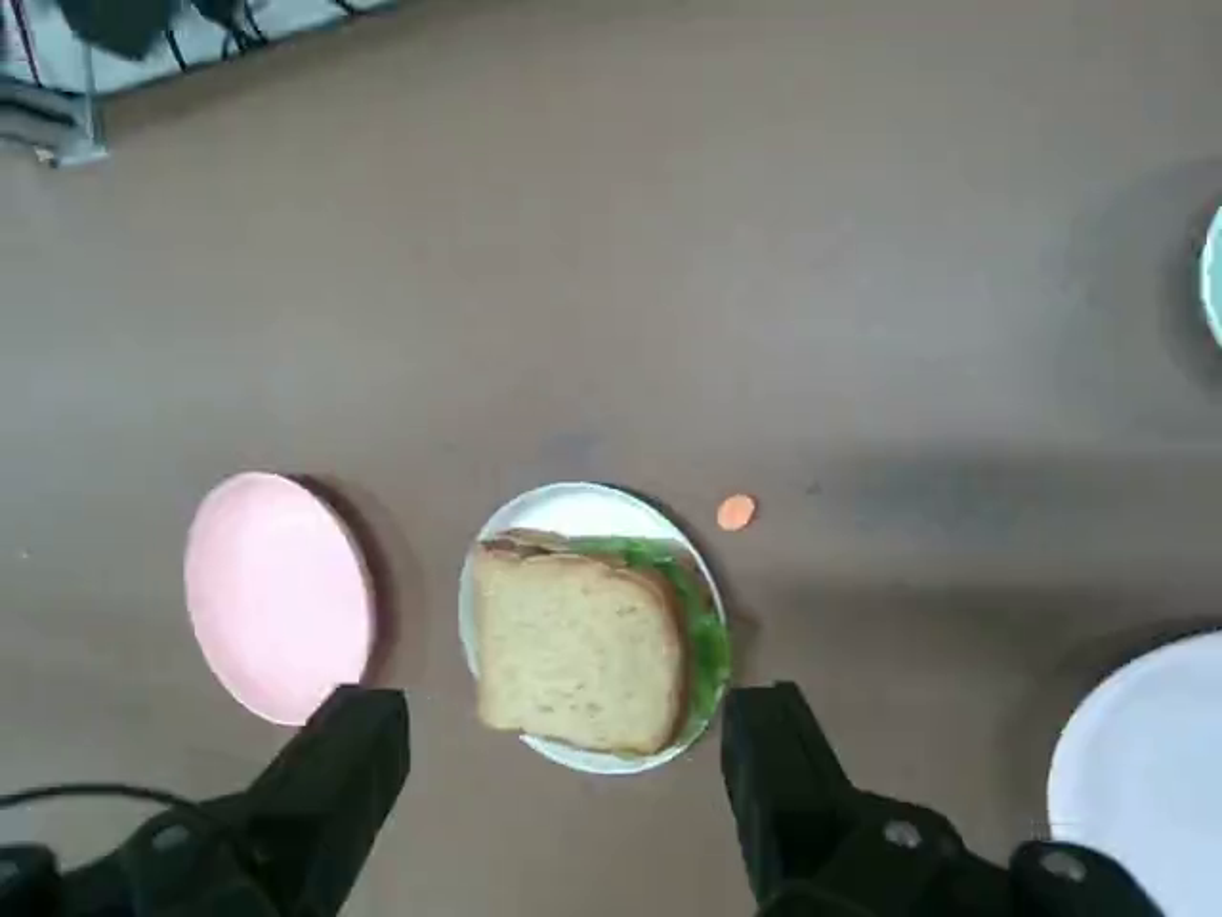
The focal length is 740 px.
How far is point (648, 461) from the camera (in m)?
0.449
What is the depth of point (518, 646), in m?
0.432
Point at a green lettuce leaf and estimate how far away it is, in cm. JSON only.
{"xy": [655, 554], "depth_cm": 42.9}
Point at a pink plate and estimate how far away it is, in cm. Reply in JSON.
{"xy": [277, 581], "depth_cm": 59.3}
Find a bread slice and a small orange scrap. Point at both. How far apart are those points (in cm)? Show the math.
Bread slice: at (583, 660), depth ≈ 40.7 cm
Small orange scrap: at (736, 511), depth ≈ 42.6 cm
Offset in the image plane ≈ 11.9 cm
Depth offset = 42.6 - 40.7 = 1.9 cm
Straight-line distance = sqrt(offset in the image plane^2 + depth offset^2) = sqrt(11.9^2 + 1.9^2) = 12.1 cm
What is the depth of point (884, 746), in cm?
40.6
